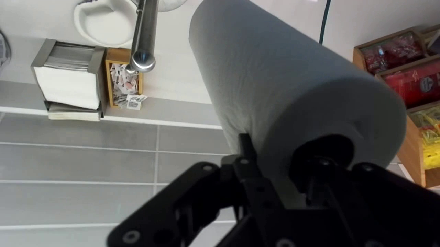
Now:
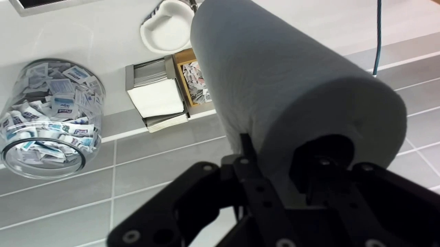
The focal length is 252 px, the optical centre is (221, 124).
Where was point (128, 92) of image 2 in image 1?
[34, 68]
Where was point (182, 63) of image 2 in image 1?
[112, 61]
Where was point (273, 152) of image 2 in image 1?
moved
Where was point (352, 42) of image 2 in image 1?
hidden
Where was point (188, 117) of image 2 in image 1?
[101, 117]
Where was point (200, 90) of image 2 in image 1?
[124, 95]
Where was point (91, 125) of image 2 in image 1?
out of view
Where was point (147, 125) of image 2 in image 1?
[49, 109]
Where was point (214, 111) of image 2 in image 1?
[133, 120]
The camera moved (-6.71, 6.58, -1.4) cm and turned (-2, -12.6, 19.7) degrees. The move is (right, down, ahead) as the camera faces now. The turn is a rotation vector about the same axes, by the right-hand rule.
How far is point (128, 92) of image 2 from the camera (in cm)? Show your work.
Match in image 1: (34, 68)
Lens distortion: small
Corrected for the turn = (34, 68) rotated by (2, 12.6, -19.7) degrees = (100, 116)
Parallax in x = 100 - 128 = -28 px
Pixels from centre = 100 - 221 = -121 px
Depth = (focal length * move right - pixels from centre * move ahead) / parallax = (252 * (-6.71) - (-121) * (-1.4)) / (-28) = (-1690.92 - 169.4) / (-28) = -1860.32 / (-28) = 66.4 cm
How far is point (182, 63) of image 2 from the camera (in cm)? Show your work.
Match in image 1: (112, 61)
Lens distortion: small
Corrected for the turn = (112, 61) rotated by (2, 12.6, -19.7) degrees = (157, 86)
Parallax in x = 157 - 182 = -25 px
Pixels from centre = 157 - 221 = -64 px
Depth = (focal length * move right - pixels from centre * move ahead) / parallax = (252 * (-6.71) - (-64) * (-1.4)) / (-25) = (-1690.92 - 89.6) / (-25) = -1780.52 / (-25) = 71.2 cm
